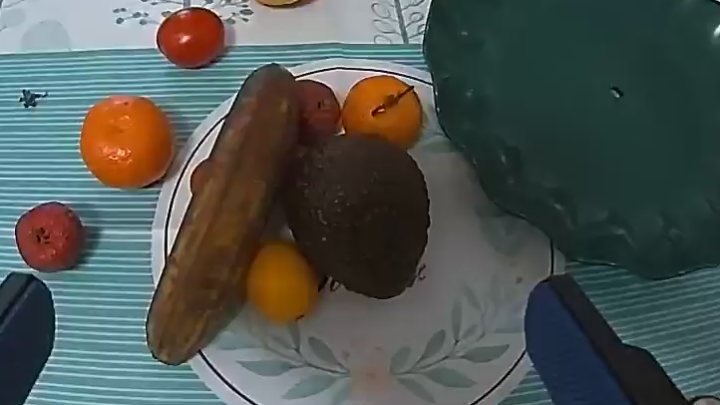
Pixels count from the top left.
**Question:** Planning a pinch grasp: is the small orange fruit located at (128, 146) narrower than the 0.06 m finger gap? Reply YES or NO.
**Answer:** YES.

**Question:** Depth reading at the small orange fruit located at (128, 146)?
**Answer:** 0.28 m.

